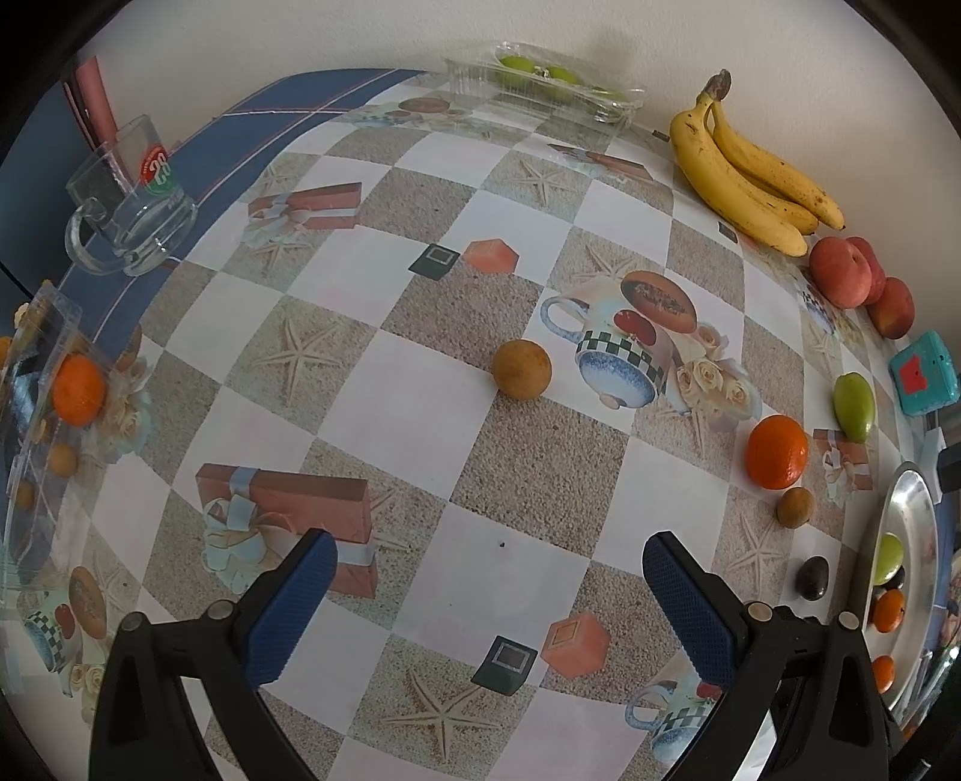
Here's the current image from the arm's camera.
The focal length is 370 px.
1. Estimate the camera's range to the small brown fruit seen at <522, 364>.
15.3 centimeters.
2. Quick check: the small brown fruit seen at <522, 364> wider than 1 centimeter? Return a boolean.
True
